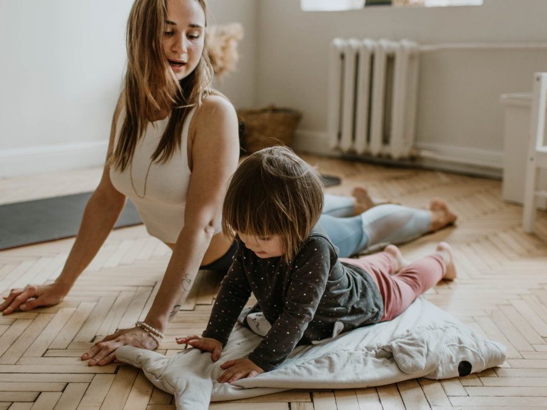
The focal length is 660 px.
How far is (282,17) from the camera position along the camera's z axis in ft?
14.9

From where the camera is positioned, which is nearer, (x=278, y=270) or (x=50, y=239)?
(x=278, y=270)

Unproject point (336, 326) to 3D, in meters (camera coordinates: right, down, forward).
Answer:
(0.15, 0.29, 1.58)

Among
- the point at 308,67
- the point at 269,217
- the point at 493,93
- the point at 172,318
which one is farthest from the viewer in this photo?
the point at 308,67

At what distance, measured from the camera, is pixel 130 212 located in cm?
294

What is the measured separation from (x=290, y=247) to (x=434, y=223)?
143 centimetres

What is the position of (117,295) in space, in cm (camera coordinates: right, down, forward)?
(-47, 27, 200)

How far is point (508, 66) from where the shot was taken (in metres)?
3.50

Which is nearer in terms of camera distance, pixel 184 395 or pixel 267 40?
pixel 184 395

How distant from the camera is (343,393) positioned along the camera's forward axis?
143 centimetres

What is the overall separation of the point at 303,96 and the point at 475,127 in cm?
126

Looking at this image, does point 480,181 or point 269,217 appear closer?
point 269,217

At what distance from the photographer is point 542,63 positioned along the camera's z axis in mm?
3348

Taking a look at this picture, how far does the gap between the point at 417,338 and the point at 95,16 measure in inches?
121

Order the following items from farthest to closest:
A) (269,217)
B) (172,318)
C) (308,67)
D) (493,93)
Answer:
(308,67) > (493,93) > (172,318) > (269,217)

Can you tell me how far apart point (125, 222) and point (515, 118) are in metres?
1.82

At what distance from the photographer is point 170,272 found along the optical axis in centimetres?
158

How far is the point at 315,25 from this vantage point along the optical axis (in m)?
4.35

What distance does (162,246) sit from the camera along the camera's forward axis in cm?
249

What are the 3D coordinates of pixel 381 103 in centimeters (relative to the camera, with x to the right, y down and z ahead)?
(63, -59, 390)

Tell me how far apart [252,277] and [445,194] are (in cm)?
211

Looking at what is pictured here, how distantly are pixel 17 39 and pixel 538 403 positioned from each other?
3233mm

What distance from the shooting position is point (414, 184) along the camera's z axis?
363 cm
